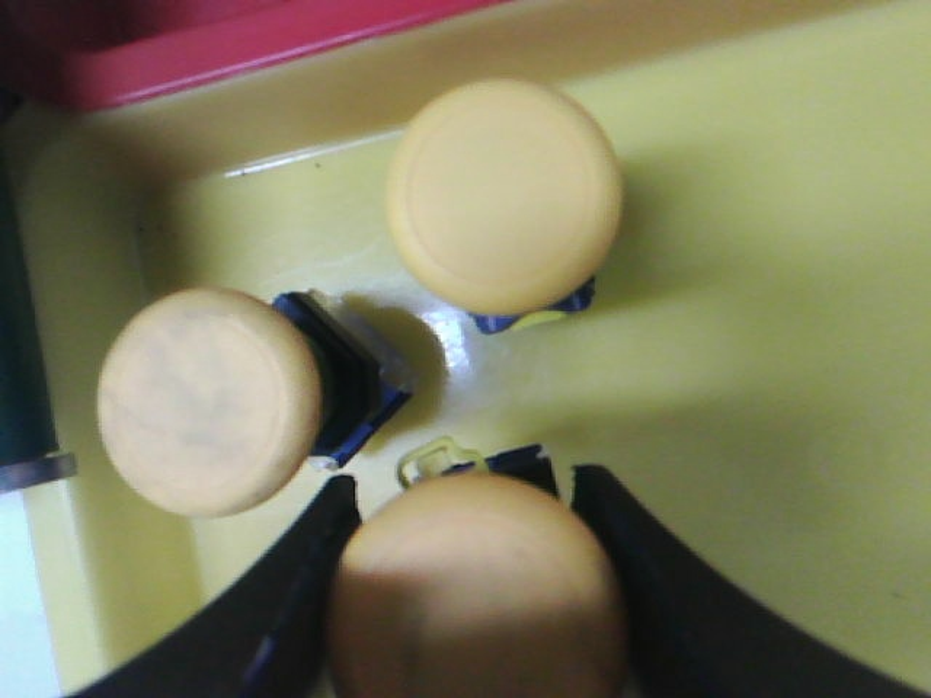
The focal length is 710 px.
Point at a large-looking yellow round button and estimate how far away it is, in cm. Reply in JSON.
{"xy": [505, 197], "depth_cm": 11.4}
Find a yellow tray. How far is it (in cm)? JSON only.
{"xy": [745, 374], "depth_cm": 18.3}
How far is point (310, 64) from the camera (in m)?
0.17
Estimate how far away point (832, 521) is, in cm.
17.9
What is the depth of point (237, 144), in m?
0.19
